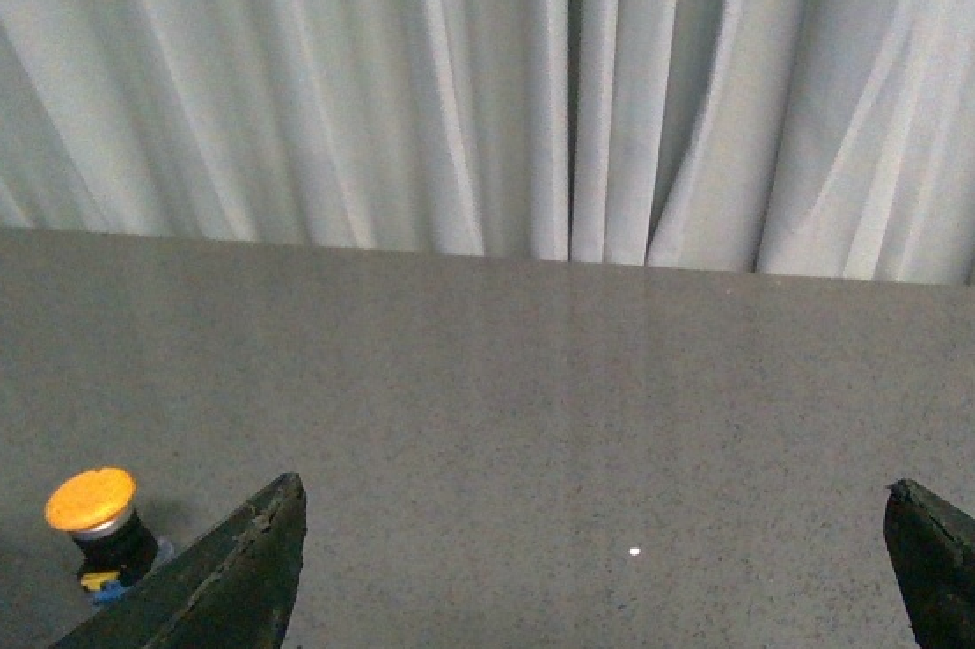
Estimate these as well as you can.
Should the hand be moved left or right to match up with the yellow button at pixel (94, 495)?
left
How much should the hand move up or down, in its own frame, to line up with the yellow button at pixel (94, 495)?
16.3 cm down
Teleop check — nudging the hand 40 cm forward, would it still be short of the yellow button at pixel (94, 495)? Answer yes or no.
no
